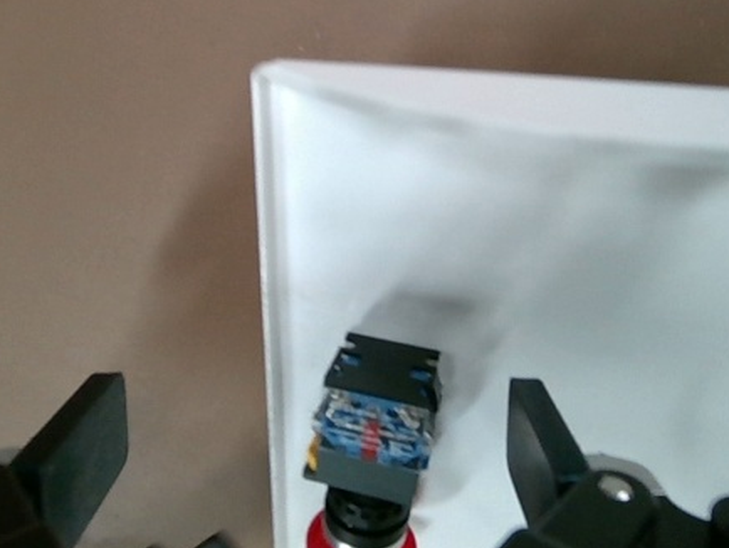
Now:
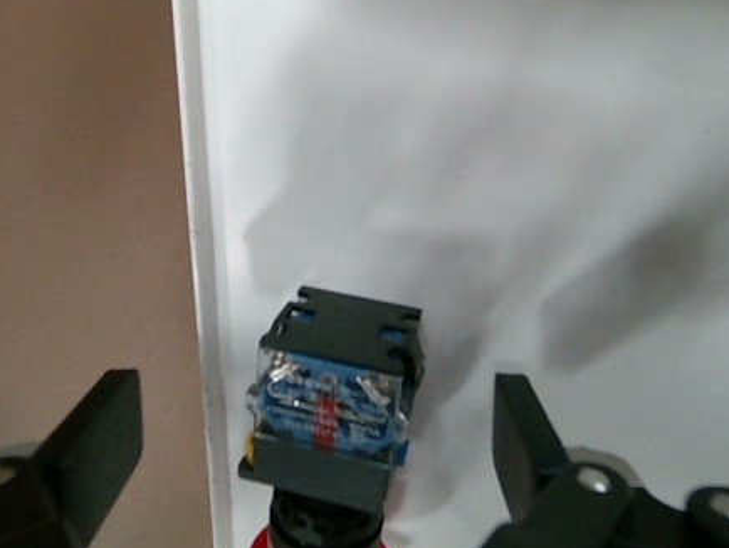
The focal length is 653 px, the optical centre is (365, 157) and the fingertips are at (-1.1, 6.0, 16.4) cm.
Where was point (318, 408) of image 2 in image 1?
[366, 430]
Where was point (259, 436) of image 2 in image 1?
[321, 449]
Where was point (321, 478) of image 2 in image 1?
[366, 479]
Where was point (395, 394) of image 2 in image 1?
[423, 420]
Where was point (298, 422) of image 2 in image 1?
[350, 440]
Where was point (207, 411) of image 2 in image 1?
[271, 425]
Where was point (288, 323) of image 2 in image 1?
[342, 366]
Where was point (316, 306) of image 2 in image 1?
[362, 351]
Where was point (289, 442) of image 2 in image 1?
[343, 454]
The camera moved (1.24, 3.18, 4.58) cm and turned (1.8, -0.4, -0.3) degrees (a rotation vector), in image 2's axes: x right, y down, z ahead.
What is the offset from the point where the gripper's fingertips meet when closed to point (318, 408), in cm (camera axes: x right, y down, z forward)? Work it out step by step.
Same point in image 1: (366, 430)
Lens distortion: small
With the camera's turn undone = (366, 430) rotated by (-1.8, 0.4, 0.3) degrees = (369, 454)
Parallax in x = 369 − 318 = 51 px
Pixels from centre = 369 − 365 = 4 px
Depth = (focal length × move right − pixels from centre × move ahead) ÷ parallax = (653 × 1.24 − 4 × 4.58) ÷ 51 = (809.72 − 18.32) ÷ 51 = 791.4 ÷ 51 = 15.5 cm
Right of the camera = (x − centre x) × depth ÷ focal length = (318 − 365) × 15.5 ÷ 653 = -1.1 cm
Down from the camera = (y − centre y) × depth ÷ focal length = (408 − 157) × 15.5 ÷ 653 = 6.0 cm
Offset = (right, down, depth) − fingertips = (-1.1, 6.0, 15.5) − (-1.1, 6.0, 16.4) = (0.0, 0.0, -0.9) cm
Between the fingers? yes
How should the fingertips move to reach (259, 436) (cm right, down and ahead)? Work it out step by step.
Same point in image 1: (321, 449)
Lens distortion: small
With the camera's turn undone = (321, 449) rotated by (-1.8, 0.4, 0.3) degrees = (323, 474)
Parallax in x = 323 − 259 = 64 px
Pixels from centre = 323 − 365 = -42 px
Depth = (focal length × move right − pixels from centre × move ahead) ÷ parallax = (653 × 1.24 − (-42) × 4.58) ÷ 64 = (809.72 − (-192.36)) ÷ 64 = 1002.08 ÷ 64 = 15.7 cm
Right of the camera = (x − centre x) × depth ÷ focal length = (259 − 365) × 15.7 ÷ 653 = -2.5 cm
Down from the camera = (y − centre y) × depth ÷ focal length = (436 − 157) × 15.7 ÷ 653 = 6.7 cm
Offset = (right, down, depth) − fingertips = (-2.5, 6.7, 15.7) − (-1.1, 6.0, 16.4) = (-1.4, 0.7, -0.7) cm
Between the fingers? yes
